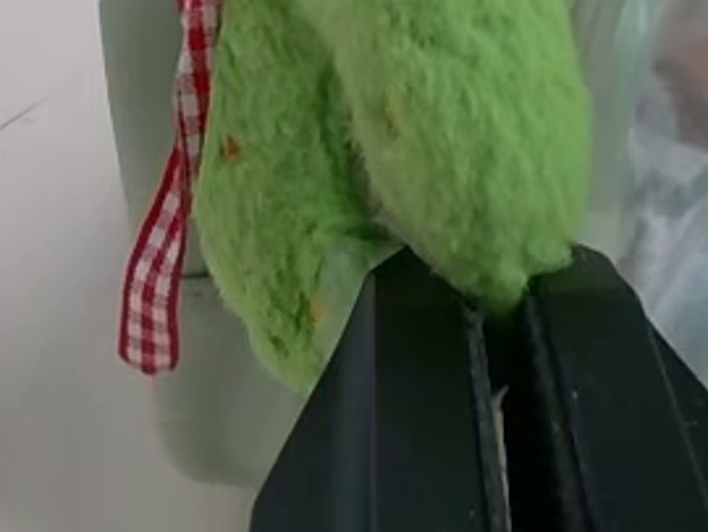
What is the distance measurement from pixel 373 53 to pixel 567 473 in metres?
0.035

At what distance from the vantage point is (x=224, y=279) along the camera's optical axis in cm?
10.8

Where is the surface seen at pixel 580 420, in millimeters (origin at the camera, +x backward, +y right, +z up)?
(-67, 15, -10)

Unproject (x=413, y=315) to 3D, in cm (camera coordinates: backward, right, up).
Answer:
(-7.4, 0.4, -0.3)

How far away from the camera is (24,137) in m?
0.285

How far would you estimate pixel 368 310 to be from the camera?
7.5 cm

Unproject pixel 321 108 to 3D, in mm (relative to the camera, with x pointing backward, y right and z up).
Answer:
(-95, -3, 15)

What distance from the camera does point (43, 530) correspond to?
0.209 meters

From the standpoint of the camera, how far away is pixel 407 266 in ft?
0.267

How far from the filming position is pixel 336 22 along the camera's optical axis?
0.084m

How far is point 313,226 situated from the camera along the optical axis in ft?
0.321

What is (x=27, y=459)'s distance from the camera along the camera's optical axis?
21.9 cm

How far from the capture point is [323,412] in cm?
6.8
